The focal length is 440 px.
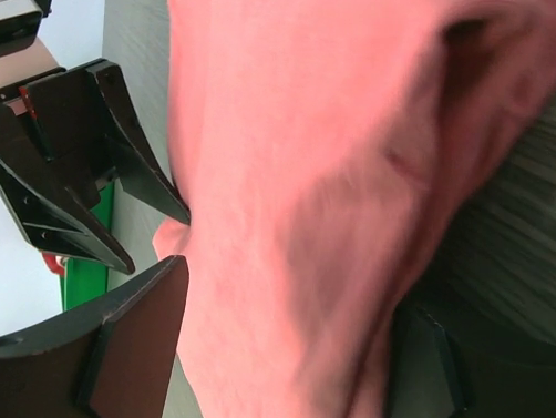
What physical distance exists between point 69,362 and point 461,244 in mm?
99

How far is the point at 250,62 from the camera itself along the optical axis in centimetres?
14.4

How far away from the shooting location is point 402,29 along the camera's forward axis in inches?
3.46

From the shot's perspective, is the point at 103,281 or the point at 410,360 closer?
the point at 410,360

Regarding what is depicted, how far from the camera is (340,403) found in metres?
0.123

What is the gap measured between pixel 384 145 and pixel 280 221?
0.046m

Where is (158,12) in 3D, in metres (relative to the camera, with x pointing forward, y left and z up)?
(0.387, 0.106, 0.175)

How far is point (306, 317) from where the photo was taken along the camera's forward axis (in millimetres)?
128

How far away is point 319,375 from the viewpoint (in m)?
0.126

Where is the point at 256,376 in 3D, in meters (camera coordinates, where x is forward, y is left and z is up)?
(0.164, 0.008, -0.063)

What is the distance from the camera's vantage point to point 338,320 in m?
0.119

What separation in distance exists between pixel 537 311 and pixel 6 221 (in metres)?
0.952

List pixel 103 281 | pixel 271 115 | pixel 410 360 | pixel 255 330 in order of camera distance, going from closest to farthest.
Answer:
1. pixel 410 360
2. pixel 271 115
3. pixel 255 330
4. pixel 103 281

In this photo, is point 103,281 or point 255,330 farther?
point 103,281

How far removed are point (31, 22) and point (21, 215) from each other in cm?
11.7

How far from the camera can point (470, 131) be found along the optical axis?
0.311ft

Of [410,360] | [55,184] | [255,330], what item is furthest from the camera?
[55,184]

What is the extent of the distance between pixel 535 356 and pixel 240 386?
13.6 cm

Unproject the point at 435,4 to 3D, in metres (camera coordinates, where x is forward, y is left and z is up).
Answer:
(0.081, -0.030, 0.039)

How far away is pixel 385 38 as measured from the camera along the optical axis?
0.302ft

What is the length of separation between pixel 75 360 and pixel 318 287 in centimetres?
7.0

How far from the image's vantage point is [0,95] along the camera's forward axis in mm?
260

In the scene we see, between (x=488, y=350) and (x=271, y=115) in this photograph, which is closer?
(x=488, y=350)
